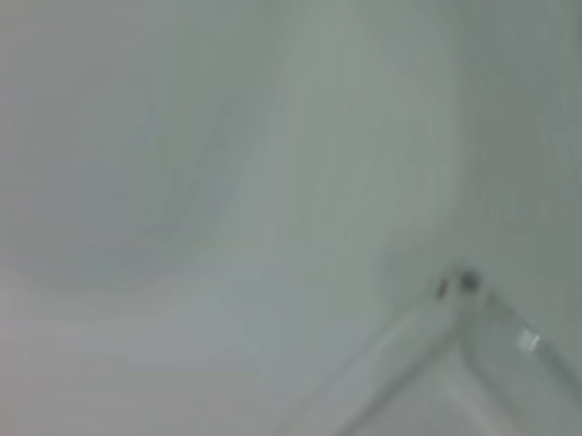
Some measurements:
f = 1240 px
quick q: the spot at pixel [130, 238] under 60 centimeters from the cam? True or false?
true
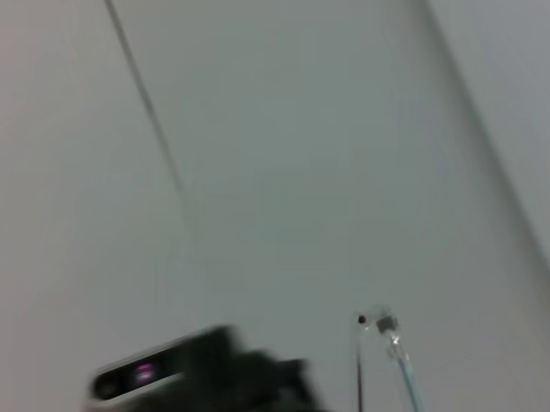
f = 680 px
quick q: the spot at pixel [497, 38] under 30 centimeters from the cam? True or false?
false
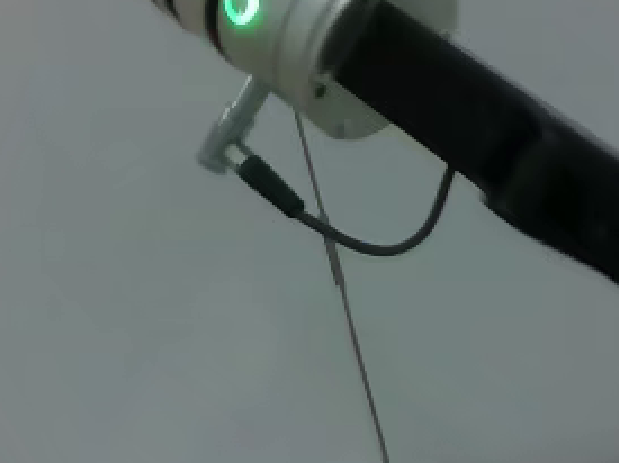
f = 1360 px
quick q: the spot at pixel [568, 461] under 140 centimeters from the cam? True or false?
true
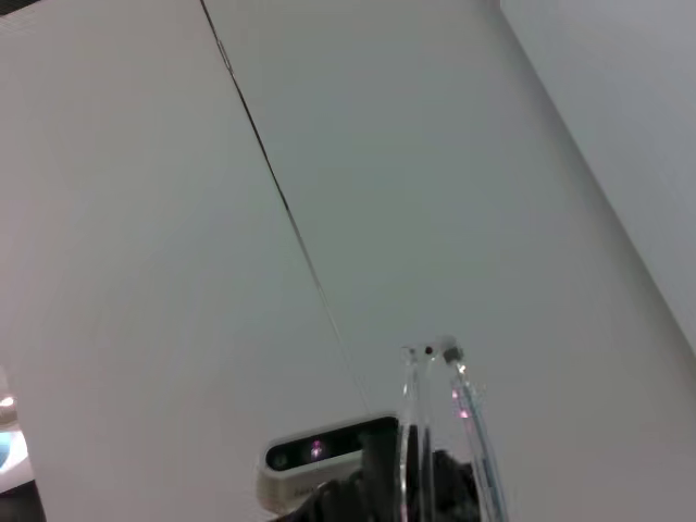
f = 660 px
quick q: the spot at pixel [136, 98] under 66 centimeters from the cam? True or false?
false
